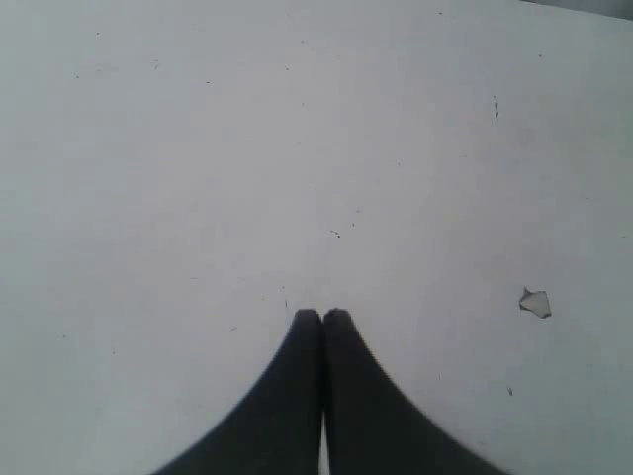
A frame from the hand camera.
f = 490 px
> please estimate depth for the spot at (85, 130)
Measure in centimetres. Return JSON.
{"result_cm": 38.3}
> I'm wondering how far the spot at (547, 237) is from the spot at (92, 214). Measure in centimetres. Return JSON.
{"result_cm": 32.2}
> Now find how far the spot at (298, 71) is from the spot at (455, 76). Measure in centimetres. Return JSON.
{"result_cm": 15.5}
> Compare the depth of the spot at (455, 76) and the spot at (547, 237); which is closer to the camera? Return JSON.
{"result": "spot at (547, 237)"}
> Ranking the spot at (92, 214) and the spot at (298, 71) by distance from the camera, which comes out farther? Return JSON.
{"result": "spot at (298, 71)"}
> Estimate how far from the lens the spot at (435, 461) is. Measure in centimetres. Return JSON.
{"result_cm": 6.1}
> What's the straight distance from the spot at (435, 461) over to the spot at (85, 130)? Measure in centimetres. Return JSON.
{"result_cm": 38.8}
